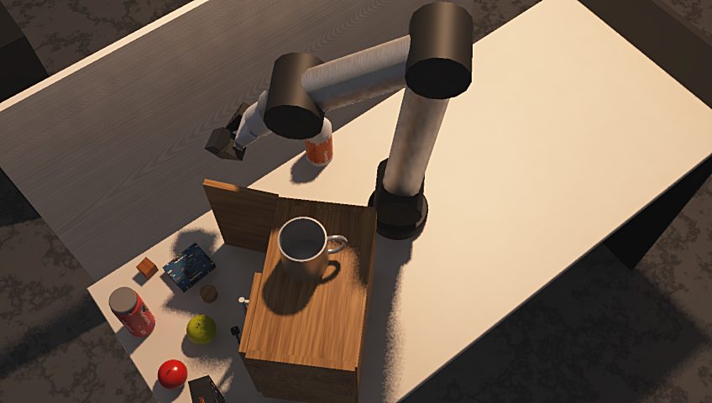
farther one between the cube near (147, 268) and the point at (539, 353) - The point at (539, 353).
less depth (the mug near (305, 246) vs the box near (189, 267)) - The mug.
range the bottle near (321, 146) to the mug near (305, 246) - 1.3 ft.
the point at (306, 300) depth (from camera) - 4.4 ft.
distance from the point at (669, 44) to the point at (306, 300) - 3.9 ft.
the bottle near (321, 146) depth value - 5.6 ft.
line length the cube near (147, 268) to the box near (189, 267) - 0.3 ft.
